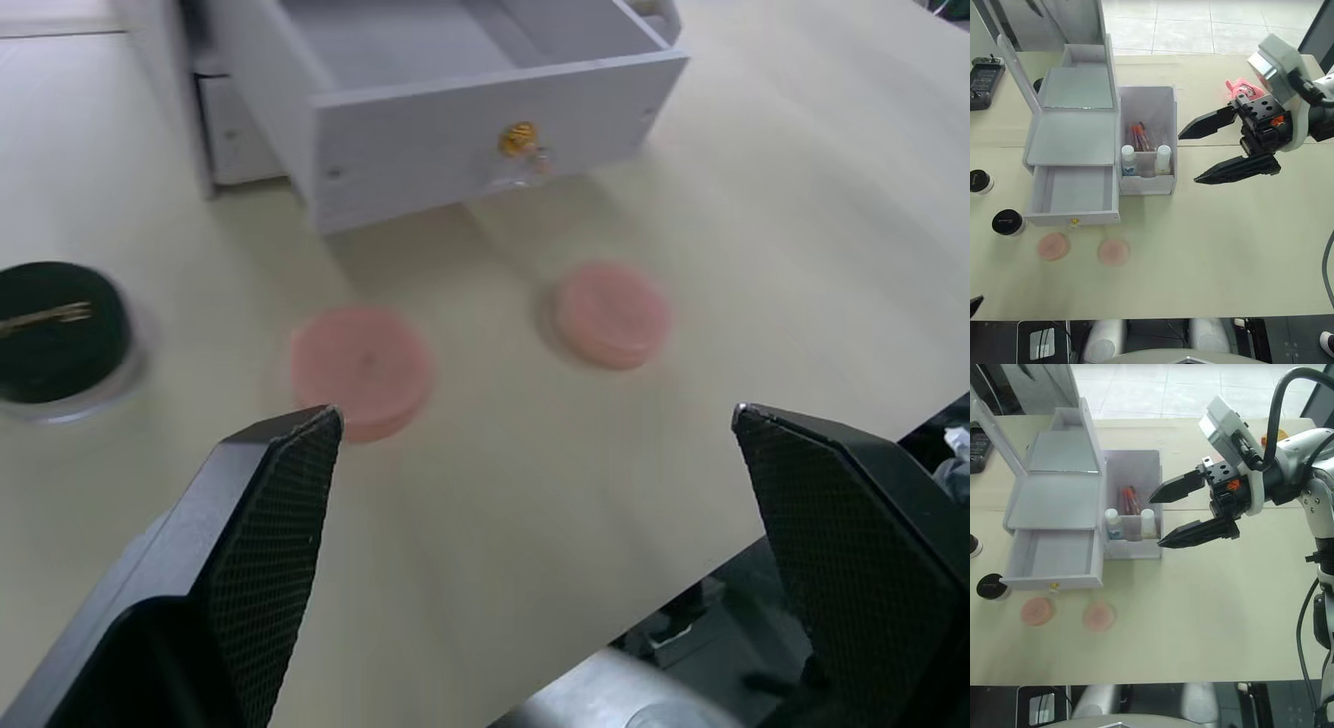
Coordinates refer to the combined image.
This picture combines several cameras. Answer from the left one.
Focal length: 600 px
<question>At what distance from the camera does point x=459, y=444 appear in metres?</question>
<answer>0.229</answer>
<question>The sponges at x=361, y=369 to point x=459, y=444, how far in metres?</question>
<answer>0.048</answer>
<question>please estimate depth for the sponges at x=361, y=369
Give it in metres.</question>
<answer>0.231</answer>
<question>Point x=811, y=441 is how far from the camera in metres?</question>
<answer>0.079</answer>
<question>Could you estimate how far point x=491, y=225 is from the camera in metres?</question>
<answer>0.299</answer>
<question>which one closer to camera, point x=498, y=264 or point x=287, y=459?</question>
<answer>point x=287, y=459</answer>
<question>Give me the depth of point x=359, y=177. Give it in metres.</question>
<answer>0.180</answer>
<question>depth from camera for point x=944, y=321
Give it in metres.</question>
<answer>0.338</answer>
